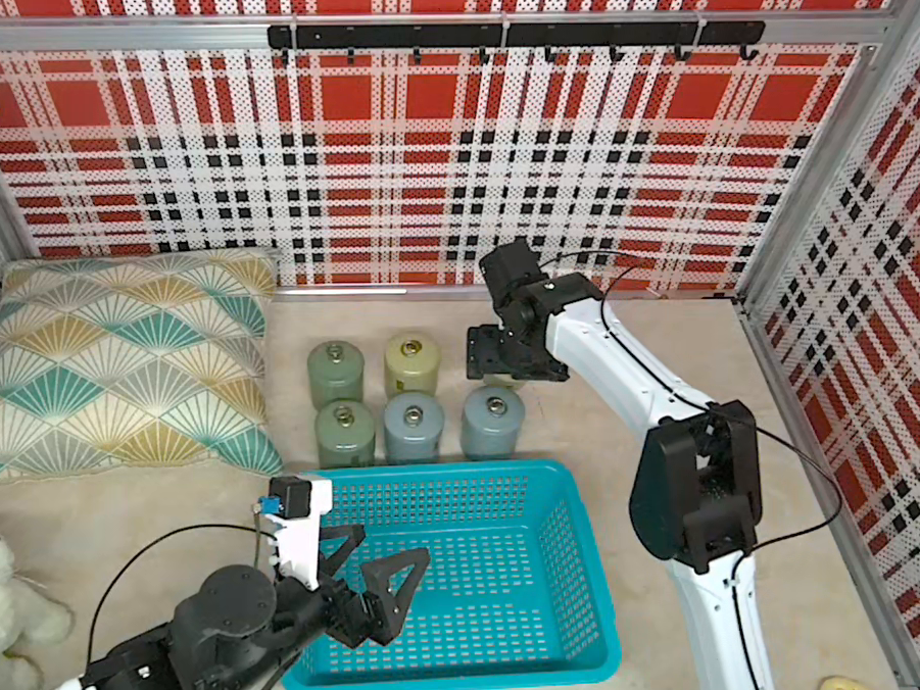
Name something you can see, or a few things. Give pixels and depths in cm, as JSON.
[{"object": "teal plastic basket", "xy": [509, 593], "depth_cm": 91.2}, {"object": "geometric fan pattern pillow", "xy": [142, 361], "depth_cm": 93.6}]
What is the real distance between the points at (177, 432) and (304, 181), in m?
0.440
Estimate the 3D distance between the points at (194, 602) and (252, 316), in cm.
59.8
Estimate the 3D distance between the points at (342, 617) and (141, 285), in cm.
60.0
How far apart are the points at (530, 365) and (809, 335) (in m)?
0.521
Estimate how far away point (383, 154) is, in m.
1.096
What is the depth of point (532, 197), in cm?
116.0
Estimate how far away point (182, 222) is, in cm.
119.1
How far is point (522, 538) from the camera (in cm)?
96.4
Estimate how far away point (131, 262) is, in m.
1.087
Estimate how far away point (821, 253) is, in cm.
110.1
